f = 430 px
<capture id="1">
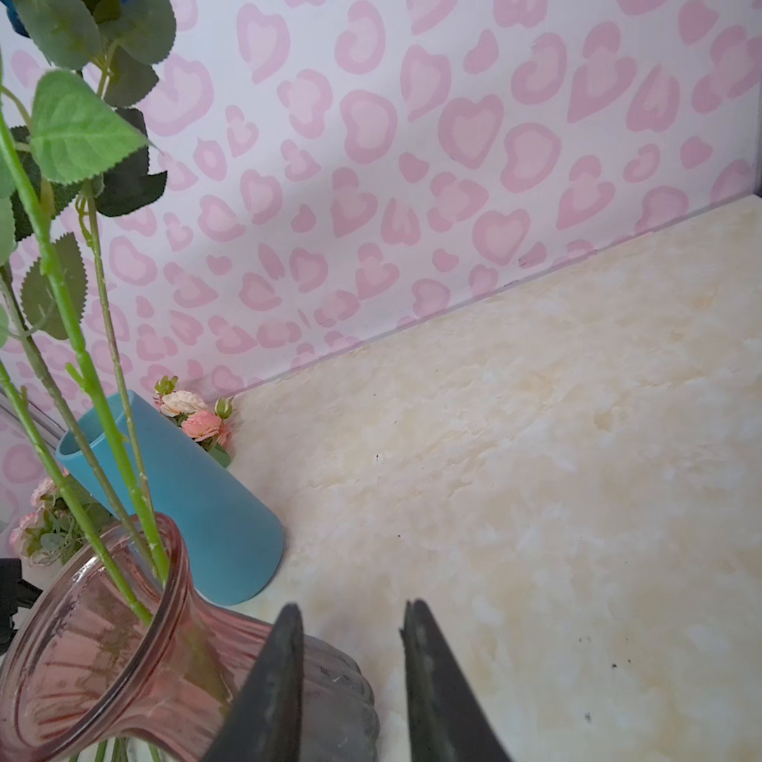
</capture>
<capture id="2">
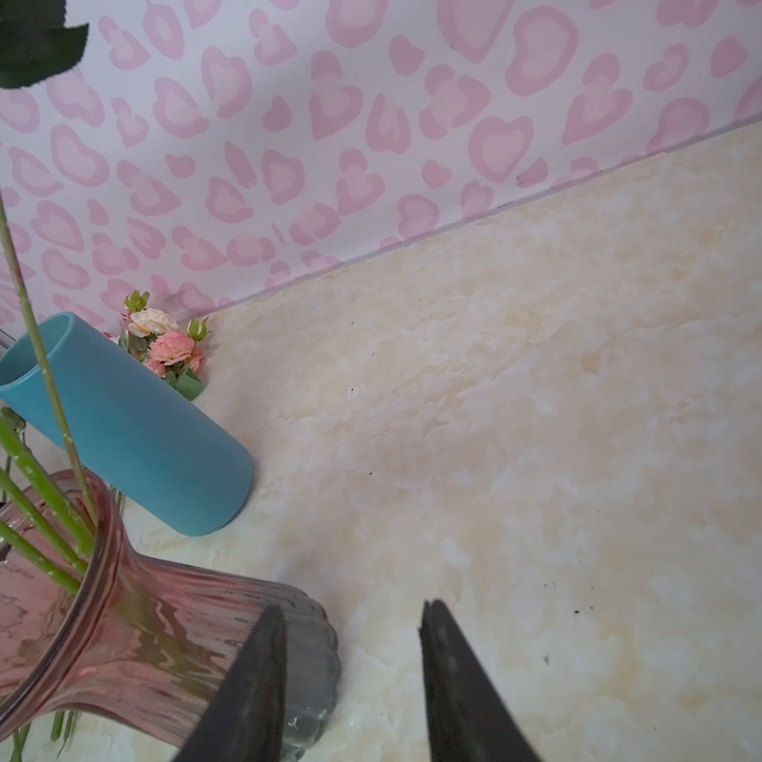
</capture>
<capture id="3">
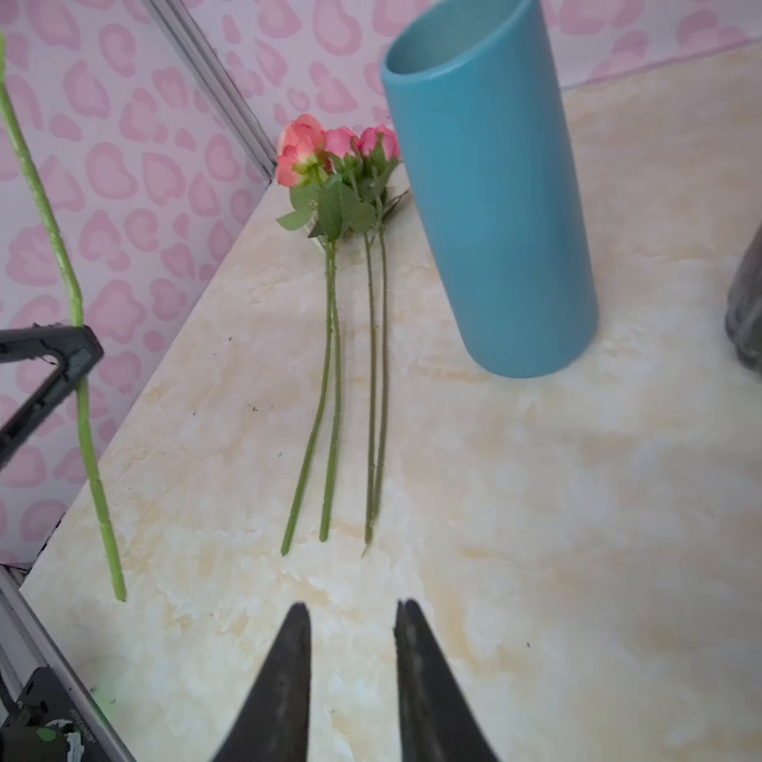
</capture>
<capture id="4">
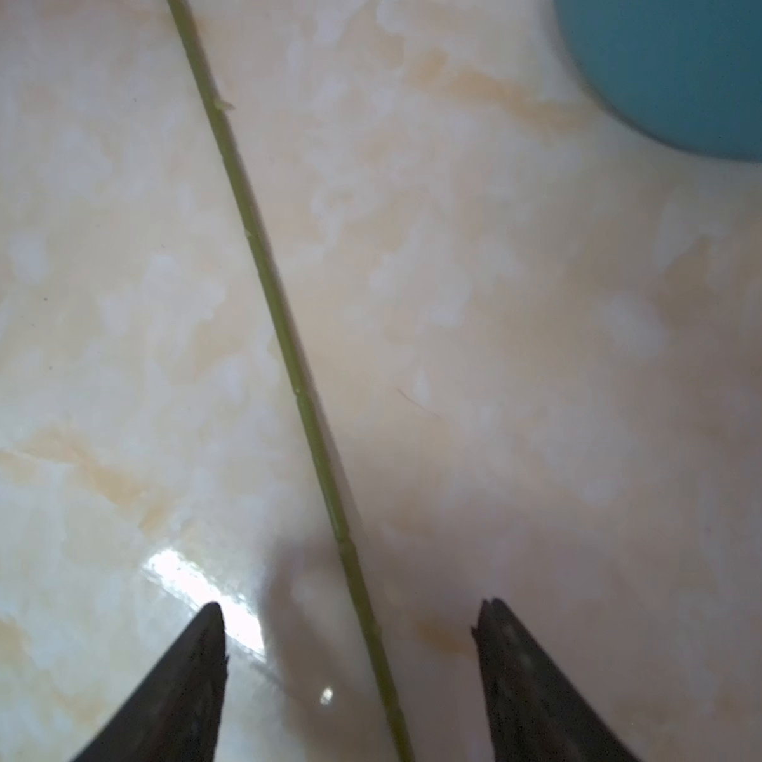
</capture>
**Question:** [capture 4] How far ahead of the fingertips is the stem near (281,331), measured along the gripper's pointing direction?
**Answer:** Along where the gripper points, the separation between its tips and the stem near (281,331) is 5.0 centimetres.

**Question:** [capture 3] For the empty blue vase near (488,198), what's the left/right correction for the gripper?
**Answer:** In the left-right direction, the empty blue vase near (488,198) is displaced from the claw by 7.2 centimetres right.

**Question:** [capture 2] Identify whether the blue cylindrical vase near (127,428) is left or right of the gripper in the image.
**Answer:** The blue cylindrical vase near (127,428) is positioned to the gripper's left.

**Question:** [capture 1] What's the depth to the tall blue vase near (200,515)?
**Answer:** As far as I can tell, the tall blue vase near (200,515) is 36.5 centimetres from the camera.

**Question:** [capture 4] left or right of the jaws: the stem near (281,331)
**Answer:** The stem near (281,331) is positioned to the gripper's left.

